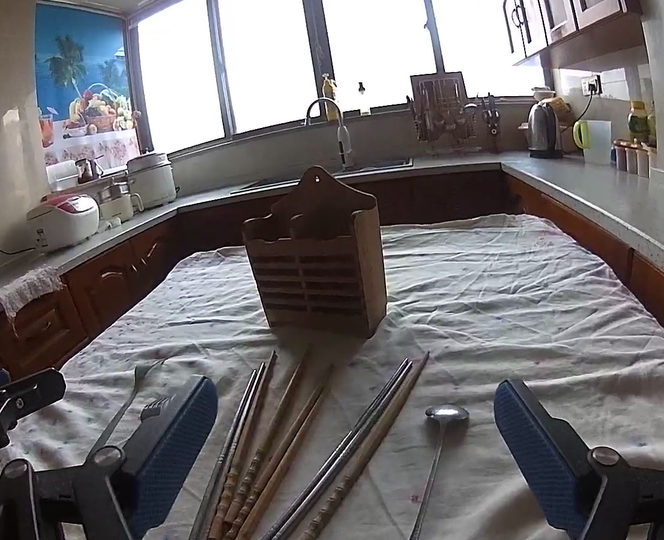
**Question:** The spot at pixel (585, 430) and the spot at pixel (166, 188): distance, in m?
**Answer:** approximately 2.11 m

**Question:** Compute the depth of the spot at pixel (312, 21) in camera coordinates. (Unit: m)
**Answer:** approximately 1.86 m

**Question:** Quick one: depth of the spot at pixel (515, 122), in m?
**Answer:** approximately 1.60 m

